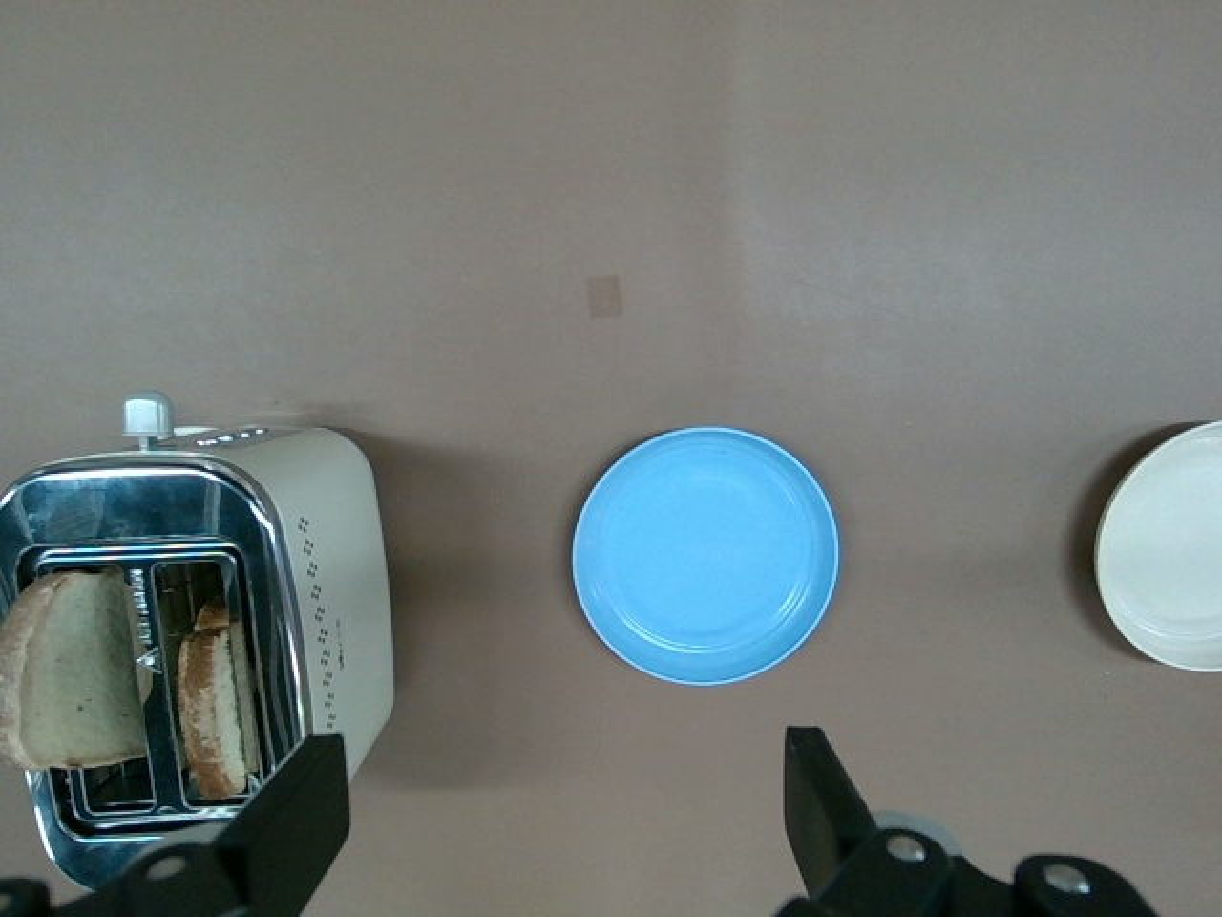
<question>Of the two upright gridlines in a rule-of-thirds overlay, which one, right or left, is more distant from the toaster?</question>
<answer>Right.</answer>
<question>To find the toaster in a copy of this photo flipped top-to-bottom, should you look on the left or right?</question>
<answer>Left.</answer>
